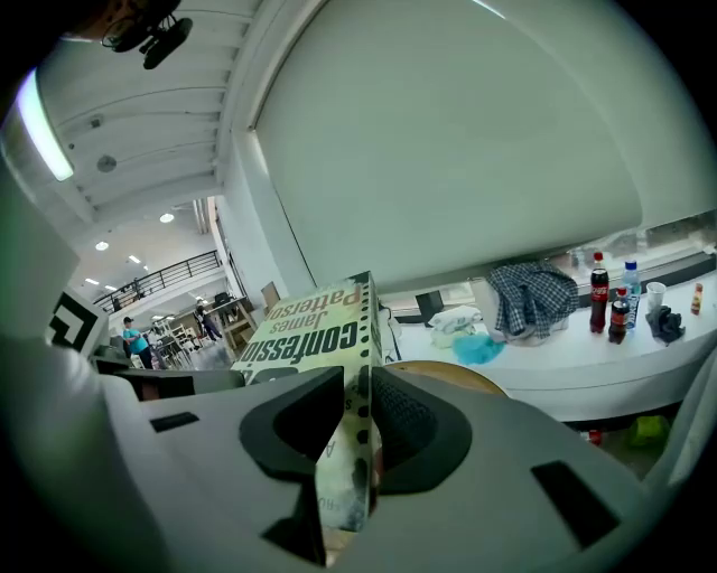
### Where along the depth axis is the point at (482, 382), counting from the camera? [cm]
Roughly 33.9 centimetres.

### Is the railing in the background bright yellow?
No, it's dark.

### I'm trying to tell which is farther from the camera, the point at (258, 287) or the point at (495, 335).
The point at (258, 287).

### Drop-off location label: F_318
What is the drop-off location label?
F_318

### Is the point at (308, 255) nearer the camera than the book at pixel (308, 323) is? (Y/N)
N.

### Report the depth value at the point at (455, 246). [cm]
Roughly 53.2 centimetres.

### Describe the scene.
A gripper holds a James Patterson book in a bright indoor space with a large pale blind or panel behind it. To the right, a white ledge holds drink bottles, a cup and a checkered cloth. On the left, people stand in a large room with a railed upper level.

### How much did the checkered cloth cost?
The photo doesn't show what the checkered cloth cost.

